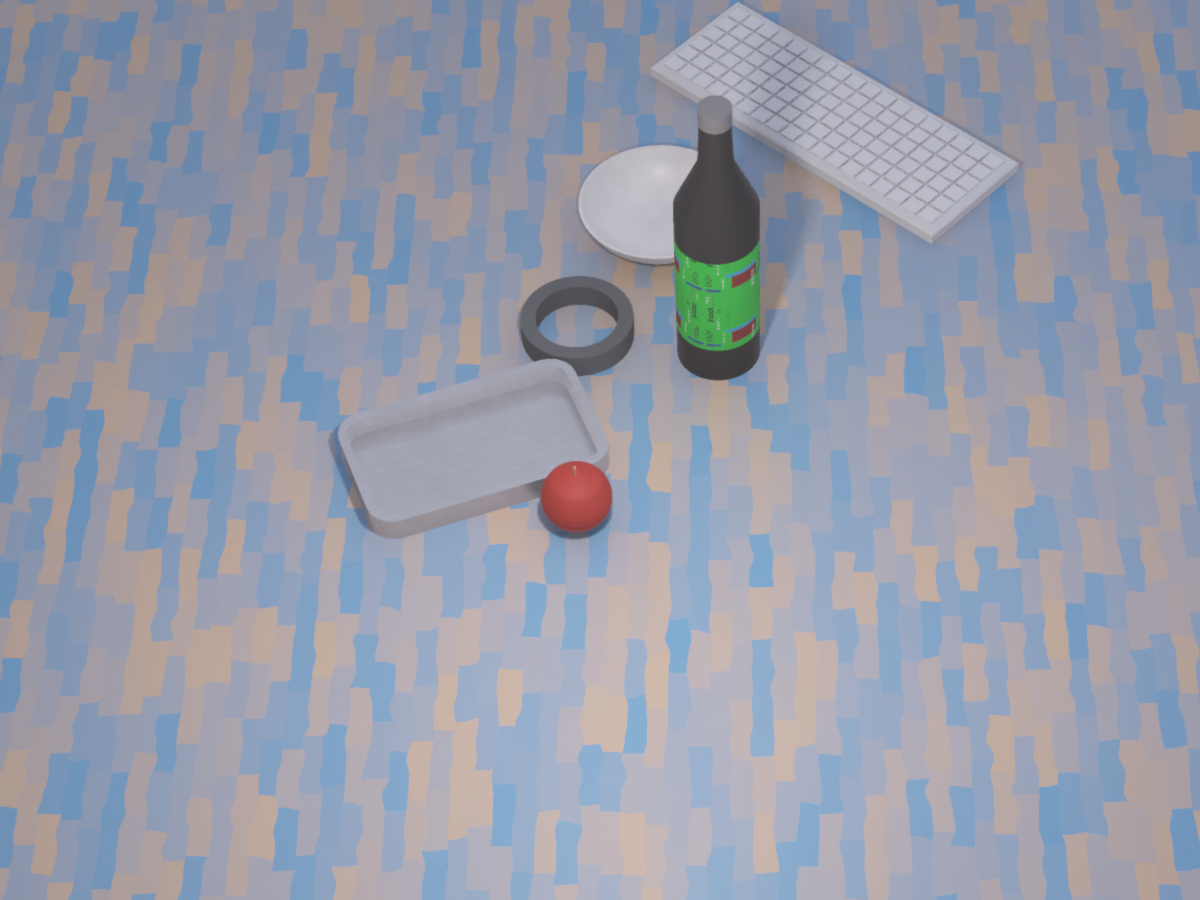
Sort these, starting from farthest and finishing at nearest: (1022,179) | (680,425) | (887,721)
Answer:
(1022,179) > (680,425) > (887,721)

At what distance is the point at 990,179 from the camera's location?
3.035 m

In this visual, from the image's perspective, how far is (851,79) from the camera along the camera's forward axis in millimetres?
3130

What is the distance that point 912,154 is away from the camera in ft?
10.032

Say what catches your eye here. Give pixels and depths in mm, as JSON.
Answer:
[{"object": "tray", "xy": [469, 447], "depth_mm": 2854}, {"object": "bowl", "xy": [636, 201], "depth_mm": 3048}]

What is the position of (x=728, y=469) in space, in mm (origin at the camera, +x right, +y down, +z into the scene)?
(114, 17, 2829)

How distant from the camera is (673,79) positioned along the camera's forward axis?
3.145 metres

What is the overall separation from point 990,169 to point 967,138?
47mm

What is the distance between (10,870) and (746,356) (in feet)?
2.635

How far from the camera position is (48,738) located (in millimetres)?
2664

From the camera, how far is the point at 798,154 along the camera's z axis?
3.069 metres

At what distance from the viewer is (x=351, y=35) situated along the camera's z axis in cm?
322.7

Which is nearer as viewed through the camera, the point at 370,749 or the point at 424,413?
the point at 370,749

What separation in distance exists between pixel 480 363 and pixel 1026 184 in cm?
55.9

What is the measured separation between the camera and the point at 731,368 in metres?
2.889

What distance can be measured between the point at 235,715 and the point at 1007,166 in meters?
0.929

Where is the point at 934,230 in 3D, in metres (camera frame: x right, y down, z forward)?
(0.313, -0.206, 2.994)

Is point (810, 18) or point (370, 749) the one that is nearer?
point (370, 749)
